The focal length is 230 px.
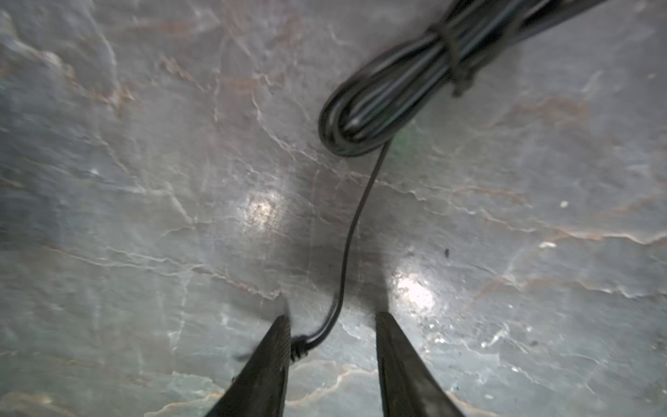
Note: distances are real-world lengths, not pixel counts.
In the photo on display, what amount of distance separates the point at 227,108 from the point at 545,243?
119mm

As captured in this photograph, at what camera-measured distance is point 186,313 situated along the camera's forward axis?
0.102m

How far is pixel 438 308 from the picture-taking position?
0.096 meters

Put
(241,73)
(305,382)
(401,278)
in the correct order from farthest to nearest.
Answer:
(305,382), (401,278), (241,73)

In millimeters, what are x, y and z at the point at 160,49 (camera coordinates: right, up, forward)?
(-52, 41, 70)

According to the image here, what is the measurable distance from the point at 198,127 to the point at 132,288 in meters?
0.074

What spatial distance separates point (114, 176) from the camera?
83mm

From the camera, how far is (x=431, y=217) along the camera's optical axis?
0.273 ft

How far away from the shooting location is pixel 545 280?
0.090 m

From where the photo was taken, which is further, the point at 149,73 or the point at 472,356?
the point at 472,356

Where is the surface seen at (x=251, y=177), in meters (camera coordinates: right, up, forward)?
(-0.028, 0.006, 0.081)

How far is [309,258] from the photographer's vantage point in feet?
0.296

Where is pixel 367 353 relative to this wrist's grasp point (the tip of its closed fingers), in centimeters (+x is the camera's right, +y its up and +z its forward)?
(1.6, -1.4, 1.1)

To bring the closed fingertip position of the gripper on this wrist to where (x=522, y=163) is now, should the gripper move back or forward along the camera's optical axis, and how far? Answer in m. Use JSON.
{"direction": "back", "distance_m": 0.018}

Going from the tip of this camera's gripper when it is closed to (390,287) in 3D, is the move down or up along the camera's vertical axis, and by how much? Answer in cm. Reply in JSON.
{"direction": "up", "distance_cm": 1.7}

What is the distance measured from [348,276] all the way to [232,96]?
0.072 m

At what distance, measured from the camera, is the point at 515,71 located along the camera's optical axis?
0.068 m

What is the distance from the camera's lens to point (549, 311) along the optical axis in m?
0.094

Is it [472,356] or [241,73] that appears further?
[472,356]

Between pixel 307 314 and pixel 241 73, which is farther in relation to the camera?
pixel 307 314

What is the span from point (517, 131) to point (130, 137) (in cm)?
12.6

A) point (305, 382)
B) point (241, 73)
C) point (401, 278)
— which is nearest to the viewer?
point (241, 73)

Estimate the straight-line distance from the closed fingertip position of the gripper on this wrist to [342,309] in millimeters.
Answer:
10

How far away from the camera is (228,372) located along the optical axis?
0.112m

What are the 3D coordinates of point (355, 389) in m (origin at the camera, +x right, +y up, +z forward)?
(0.011, -0.086, 0.112)

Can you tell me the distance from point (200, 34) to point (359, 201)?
0.068 metres

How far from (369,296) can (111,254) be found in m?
0.105
